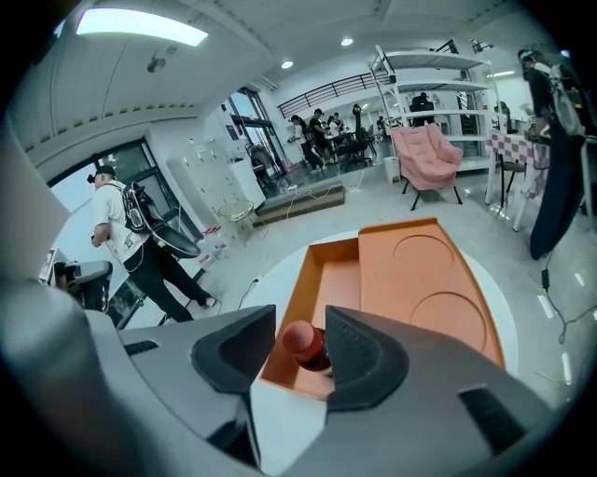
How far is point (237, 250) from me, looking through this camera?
238.5 centimetres from the camera.

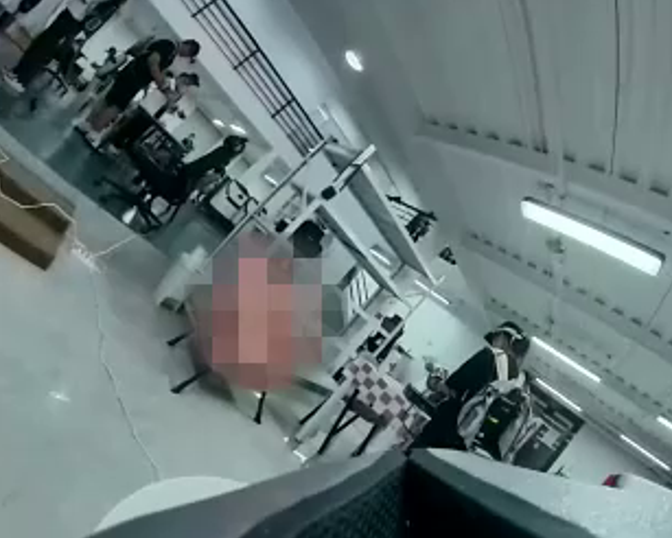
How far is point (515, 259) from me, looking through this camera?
416.3 centimetres from the camera.

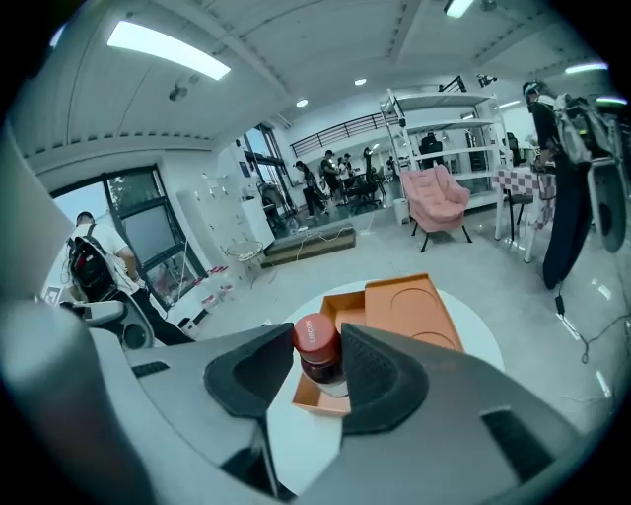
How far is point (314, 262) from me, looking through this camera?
238.9 centimetres from the camera.

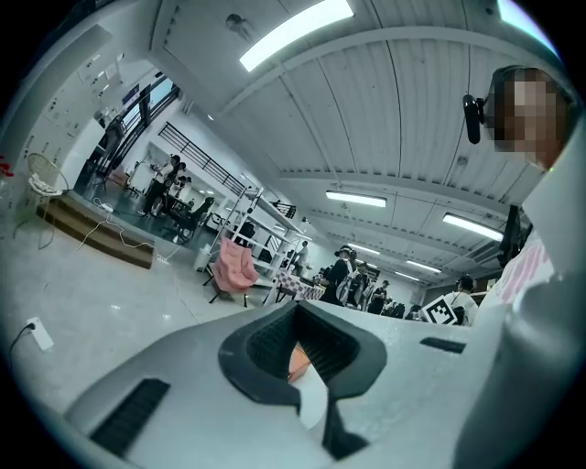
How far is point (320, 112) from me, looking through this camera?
162.2 centimetres from the camera.

